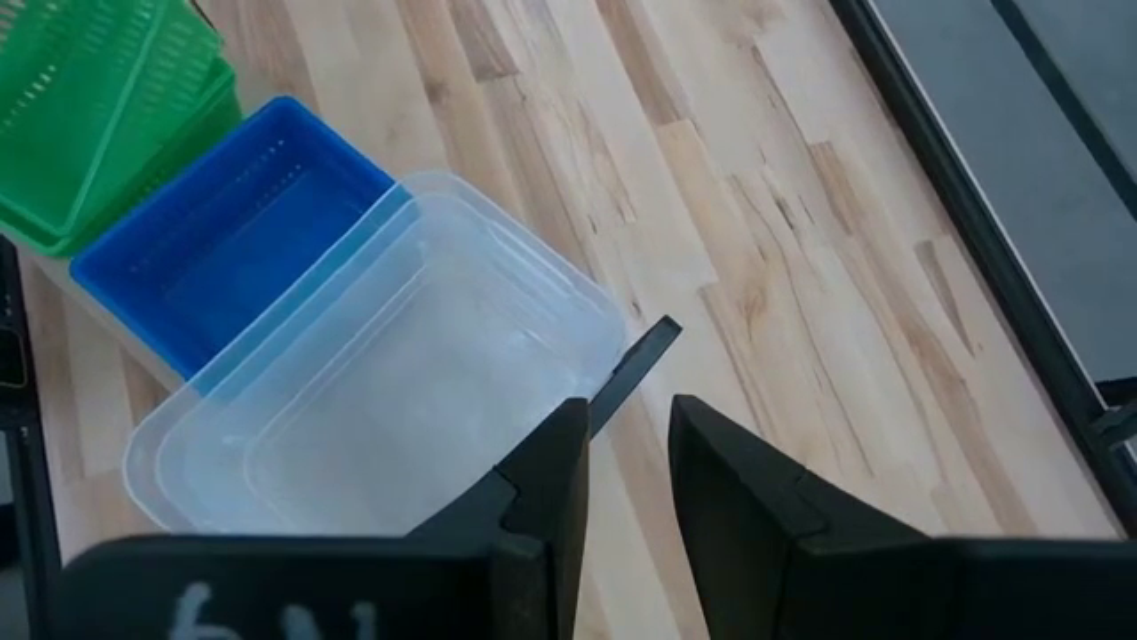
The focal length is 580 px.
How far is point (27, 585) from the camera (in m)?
0.363
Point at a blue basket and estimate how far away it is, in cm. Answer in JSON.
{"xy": [206, 251], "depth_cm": 36.8}
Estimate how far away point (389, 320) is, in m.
0.359
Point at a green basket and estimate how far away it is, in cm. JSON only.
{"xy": [103, 59], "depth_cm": 37.1}
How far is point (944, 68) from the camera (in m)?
1.736
